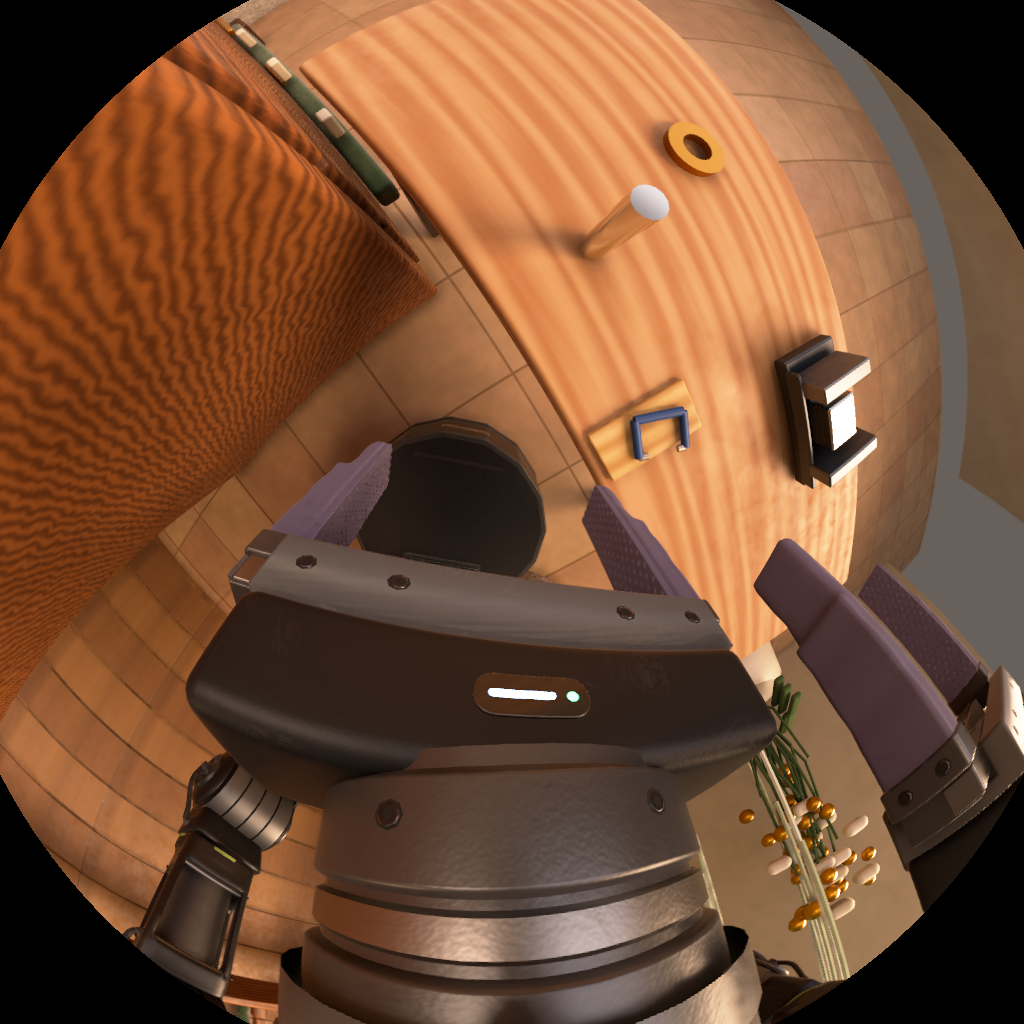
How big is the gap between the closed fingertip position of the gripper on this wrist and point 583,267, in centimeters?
23.5

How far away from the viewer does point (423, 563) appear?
7.4 cm

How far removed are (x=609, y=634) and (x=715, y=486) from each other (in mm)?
384

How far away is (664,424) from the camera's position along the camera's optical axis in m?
0.326

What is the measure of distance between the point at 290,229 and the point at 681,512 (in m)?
0.541

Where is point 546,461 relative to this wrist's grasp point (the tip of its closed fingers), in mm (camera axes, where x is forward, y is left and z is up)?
(1007, -131, 160)

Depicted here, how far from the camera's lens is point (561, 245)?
0.815 ft

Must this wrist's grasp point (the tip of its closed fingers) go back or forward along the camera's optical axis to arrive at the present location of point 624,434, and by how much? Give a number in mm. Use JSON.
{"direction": "forward", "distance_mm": 145}

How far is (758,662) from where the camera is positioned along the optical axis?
136.1cm

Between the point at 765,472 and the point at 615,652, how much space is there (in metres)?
0.442

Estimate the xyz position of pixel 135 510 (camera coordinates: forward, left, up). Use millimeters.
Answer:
(412, 781, 3)

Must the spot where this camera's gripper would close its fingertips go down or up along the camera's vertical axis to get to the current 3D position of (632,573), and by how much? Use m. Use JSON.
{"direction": "down", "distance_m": 0.039}

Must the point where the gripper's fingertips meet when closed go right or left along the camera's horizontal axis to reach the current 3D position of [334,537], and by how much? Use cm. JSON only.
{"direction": "left", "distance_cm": 4.9}

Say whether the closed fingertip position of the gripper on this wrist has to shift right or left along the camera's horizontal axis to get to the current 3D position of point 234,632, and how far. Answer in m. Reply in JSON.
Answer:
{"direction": "left", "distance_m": 0.034}

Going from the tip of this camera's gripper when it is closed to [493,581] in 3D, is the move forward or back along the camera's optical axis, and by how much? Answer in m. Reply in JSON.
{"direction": "back", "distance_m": 0.110}

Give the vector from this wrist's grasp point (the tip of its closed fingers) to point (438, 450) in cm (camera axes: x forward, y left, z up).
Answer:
(71.0, 18.4, 14.8)

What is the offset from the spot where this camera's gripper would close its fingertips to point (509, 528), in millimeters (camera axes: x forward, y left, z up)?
(832, -4, -63)

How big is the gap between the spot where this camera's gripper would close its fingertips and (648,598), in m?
0.119

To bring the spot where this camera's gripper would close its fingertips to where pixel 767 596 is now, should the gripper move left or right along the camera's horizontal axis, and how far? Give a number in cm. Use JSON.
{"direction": "right", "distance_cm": 10.7}

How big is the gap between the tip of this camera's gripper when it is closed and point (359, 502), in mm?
75
